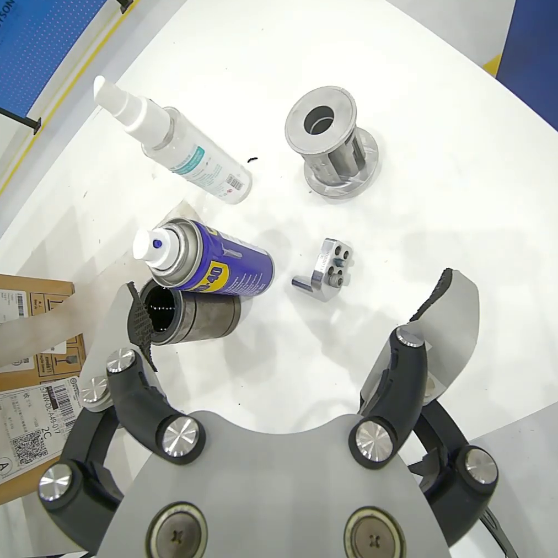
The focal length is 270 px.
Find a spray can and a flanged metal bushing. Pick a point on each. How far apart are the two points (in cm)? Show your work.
Spray can: at (188, 255), depth ≈ 14.9 cm
Flanged metal bushing: at (339, 154), depth ≈ 16.3 cm
Gap in the image plane ≈ 10.8 cm
Depth gap = 16.3 - 14.9 = 1.4 cm
Total distance = √(gap in the image plane² + depth gap²) = √(10.8² + 1.4²) = 10.9 cm
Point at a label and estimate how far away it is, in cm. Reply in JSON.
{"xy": [14, 431], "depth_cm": 22.6}
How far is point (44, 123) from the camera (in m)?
2.19
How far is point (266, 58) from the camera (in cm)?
27.0
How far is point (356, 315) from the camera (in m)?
0.19
